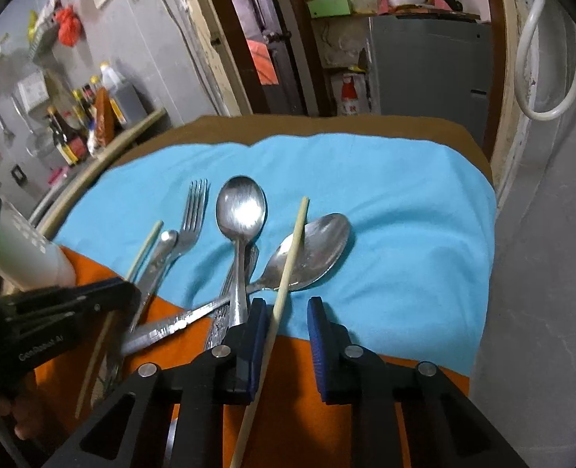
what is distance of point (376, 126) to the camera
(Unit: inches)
Roughly 7.3 in
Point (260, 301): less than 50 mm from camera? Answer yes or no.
No
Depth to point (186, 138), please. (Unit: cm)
Roughly 25.9 cm
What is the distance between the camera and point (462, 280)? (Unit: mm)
Roughly 104 mm
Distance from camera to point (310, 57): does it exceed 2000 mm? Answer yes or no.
No
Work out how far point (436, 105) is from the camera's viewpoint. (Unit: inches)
Roughly 26.0 in
